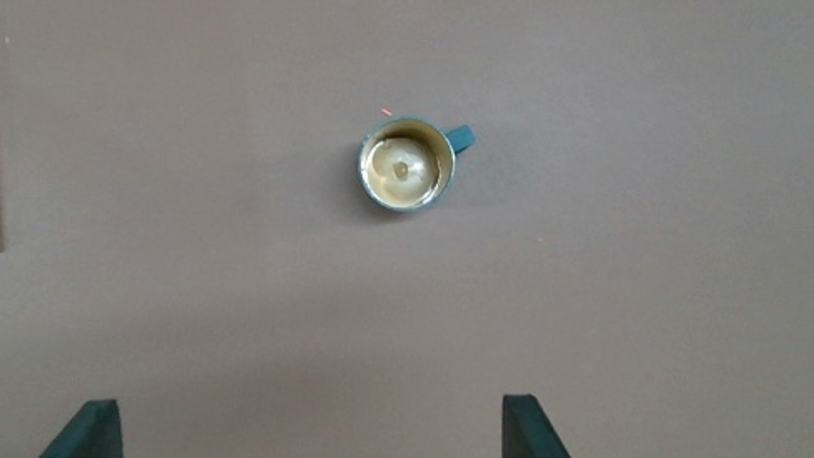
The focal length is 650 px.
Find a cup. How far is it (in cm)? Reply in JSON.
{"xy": [405, 154], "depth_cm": 62.5}
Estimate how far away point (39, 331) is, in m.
0.650
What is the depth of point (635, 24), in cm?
64.3
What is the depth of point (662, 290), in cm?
62.6
